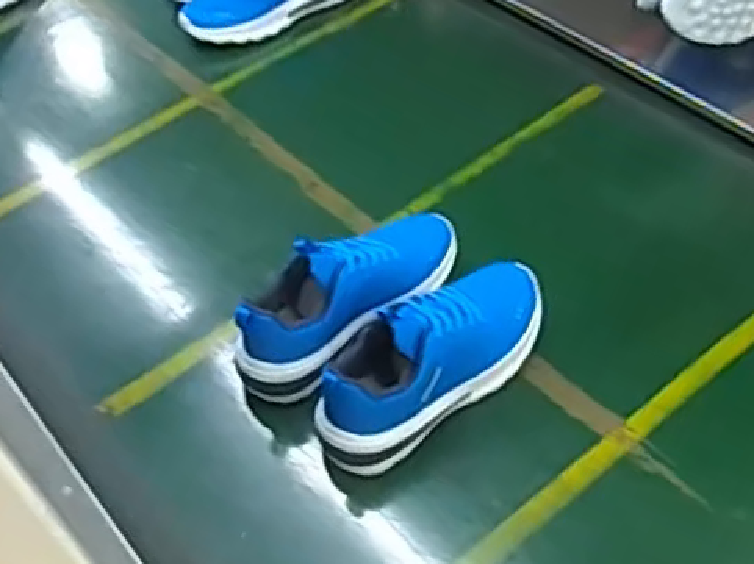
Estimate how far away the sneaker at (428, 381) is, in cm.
82.5
